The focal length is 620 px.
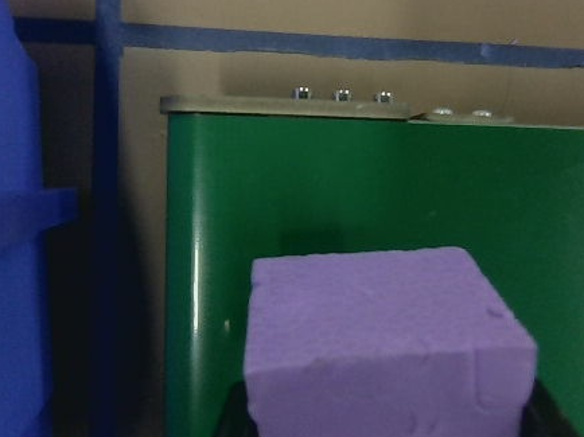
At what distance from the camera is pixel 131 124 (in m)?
0.268

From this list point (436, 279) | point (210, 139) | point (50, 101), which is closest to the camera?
point (436, 279)

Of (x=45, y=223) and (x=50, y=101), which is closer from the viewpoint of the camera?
(x=45, y=223)

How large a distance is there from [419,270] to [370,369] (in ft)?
0.128

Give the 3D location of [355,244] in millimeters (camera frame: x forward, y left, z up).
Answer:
(210, -22, -9)

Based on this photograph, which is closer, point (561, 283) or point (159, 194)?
point (561, 283)

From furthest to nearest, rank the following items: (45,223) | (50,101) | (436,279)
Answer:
(50,101)
(45,223)
(436,279)

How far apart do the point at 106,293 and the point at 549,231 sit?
181mm

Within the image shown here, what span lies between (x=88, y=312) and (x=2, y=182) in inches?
3.23

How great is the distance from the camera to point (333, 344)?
12.9 cm

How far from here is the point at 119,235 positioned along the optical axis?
27.1cm

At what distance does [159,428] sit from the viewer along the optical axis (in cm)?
27.9

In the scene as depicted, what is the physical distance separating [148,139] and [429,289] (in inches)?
6.37

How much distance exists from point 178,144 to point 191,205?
2.0 centimetres

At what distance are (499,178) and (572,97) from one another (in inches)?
4.00

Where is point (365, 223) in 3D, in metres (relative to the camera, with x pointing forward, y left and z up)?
(0.209, -0.025, -0.002)

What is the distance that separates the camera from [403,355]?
12.4cm

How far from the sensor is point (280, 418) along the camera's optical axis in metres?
0.129

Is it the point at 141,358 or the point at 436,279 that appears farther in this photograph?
the point at 141,358

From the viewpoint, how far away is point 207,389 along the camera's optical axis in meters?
0.210

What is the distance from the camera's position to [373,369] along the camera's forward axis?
125 millimetres

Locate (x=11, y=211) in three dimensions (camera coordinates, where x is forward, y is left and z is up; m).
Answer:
(0.199, 0.086, 0.002)

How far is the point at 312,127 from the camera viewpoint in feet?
0.672
